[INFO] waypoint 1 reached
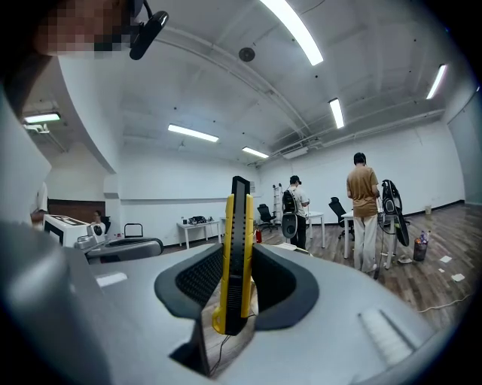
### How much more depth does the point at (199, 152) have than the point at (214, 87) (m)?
1.81 m

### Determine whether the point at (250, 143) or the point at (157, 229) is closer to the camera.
The point at (157, 229)

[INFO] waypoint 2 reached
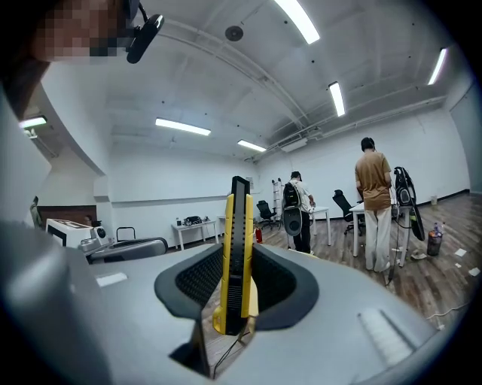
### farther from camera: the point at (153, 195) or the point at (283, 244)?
The point at (153, 195)

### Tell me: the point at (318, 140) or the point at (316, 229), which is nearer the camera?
The point at (316, 229)

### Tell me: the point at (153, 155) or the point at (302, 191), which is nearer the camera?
The point at (302, 191)

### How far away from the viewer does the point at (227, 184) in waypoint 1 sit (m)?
4.11 m

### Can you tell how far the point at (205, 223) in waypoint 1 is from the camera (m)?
2.67 m

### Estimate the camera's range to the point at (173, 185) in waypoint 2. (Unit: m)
2.83 m

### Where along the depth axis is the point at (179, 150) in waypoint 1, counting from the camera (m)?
3.10 m

